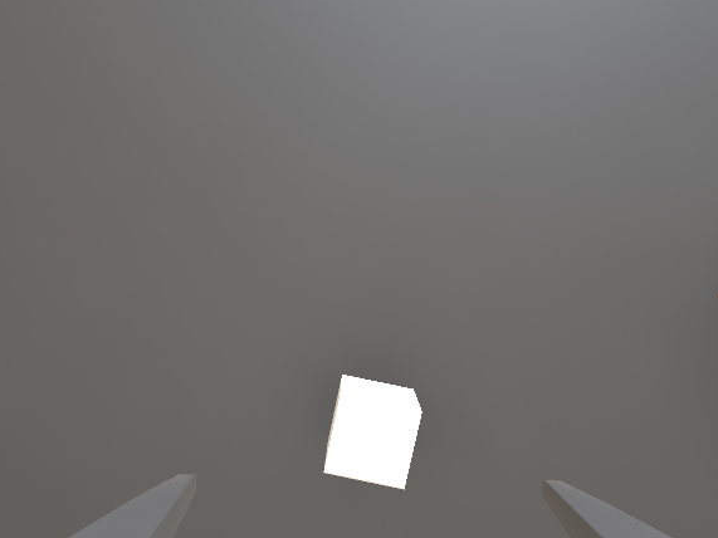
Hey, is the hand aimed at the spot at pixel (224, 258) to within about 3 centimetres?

no

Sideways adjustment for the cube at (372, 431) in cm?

right: 0.4 centimetres

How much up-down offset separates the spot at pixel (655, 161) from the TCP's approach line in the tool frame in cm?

up: 9.6 centimetres

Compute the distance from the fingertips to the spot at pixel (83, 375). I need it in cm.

13.5 centimetres

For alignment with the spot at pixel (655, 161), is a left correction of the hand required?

no

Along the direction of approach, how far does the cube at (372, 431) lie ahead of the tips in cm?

4.0 centimetres

